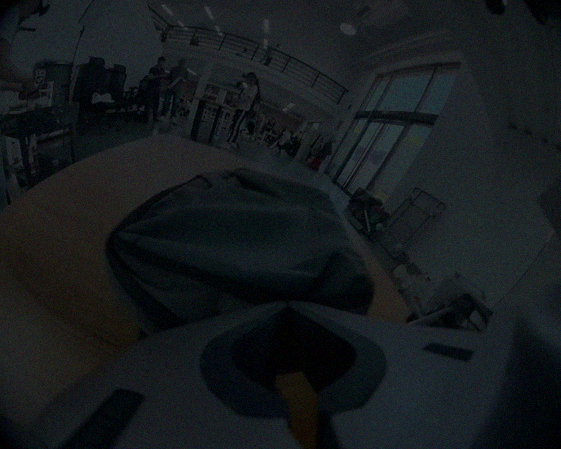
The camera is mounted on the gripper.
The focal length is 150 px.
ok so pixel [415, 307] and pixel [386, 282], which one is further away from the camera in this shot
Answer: Pixel [415, 307] is more distant.
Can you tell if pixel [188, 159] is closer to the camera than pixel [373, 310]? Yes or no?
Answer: No.
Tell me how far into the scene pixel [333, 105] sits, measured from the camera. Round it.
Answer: Maybe 4.8 meters.
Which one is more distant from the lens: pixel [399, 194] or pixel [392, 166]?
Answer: Pixel [392, 166] is the more distant one.
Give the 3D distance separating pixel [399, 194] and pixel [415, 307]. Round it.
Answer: Approximately 1.9 meters.
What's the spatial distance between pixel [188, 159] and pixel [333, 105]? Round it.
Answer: The distance is about 6.5 meters.
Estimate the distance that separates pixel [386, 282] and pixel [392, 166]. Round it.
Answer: About 3.7 meters, straight-line.
